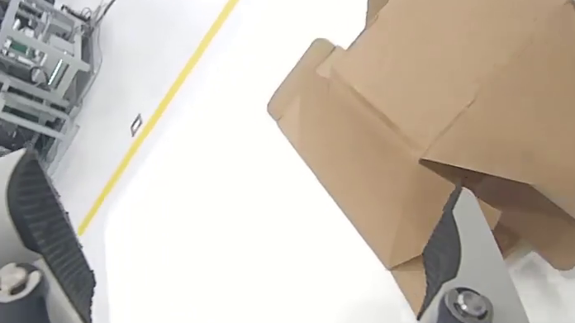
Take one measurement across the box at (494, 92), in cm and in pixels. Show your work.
Physical size ≈ 14.2 cm
Endpoints: (366, 241), (574, 1)
Apparent size = √((574 - 366)² + (241 - 1)²) = 318 px
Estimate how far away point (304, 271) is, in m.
0.265
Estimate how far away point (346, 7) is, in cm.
31.6
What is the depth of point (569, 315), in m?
0.153
